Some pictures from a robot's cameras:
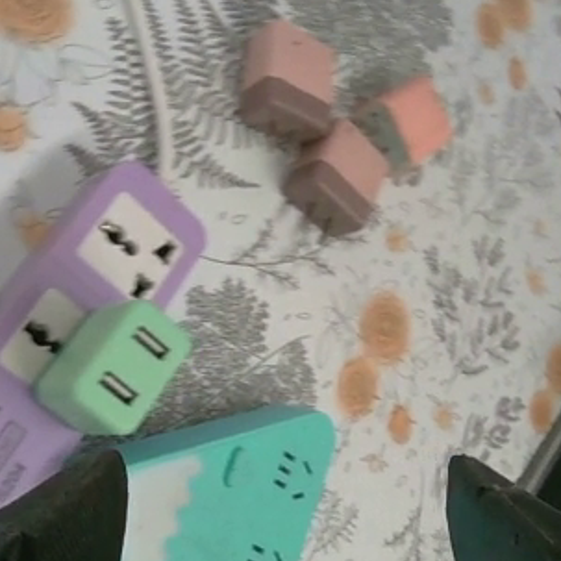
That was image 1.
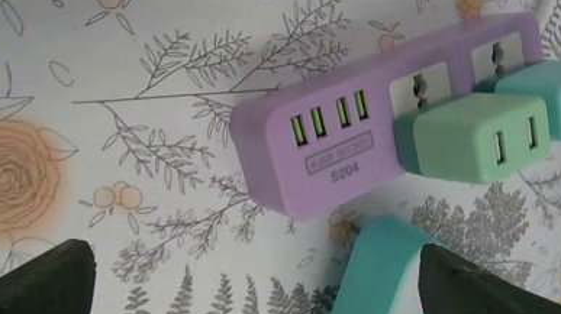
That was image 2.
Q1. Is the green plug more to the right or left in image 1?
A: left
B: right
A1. A: left

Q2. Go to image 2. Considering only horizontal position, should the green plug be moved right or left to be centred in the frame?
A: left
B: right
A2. A: left

